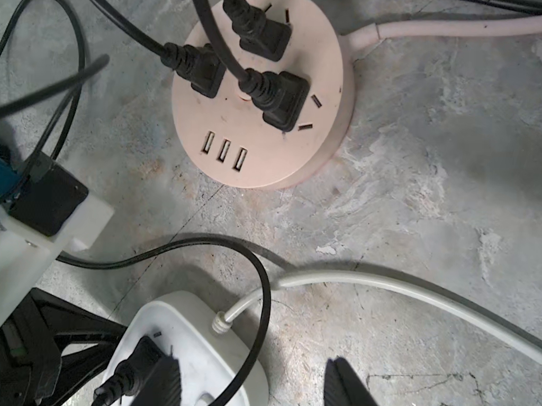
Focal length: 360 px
shallower of the spot at pixel (30, 150) and the spot at pixel (533, 395)	The spot at pixel (533, 395).
the spot at pixel (125, 117) distance from lens	10.7 inches.
est. distance the spot at pixel (219, 329) to the spot at pixel (125, 117)	6.6 inches.
the spot at pixel (110, 118) distance from lens	11.0 inches.
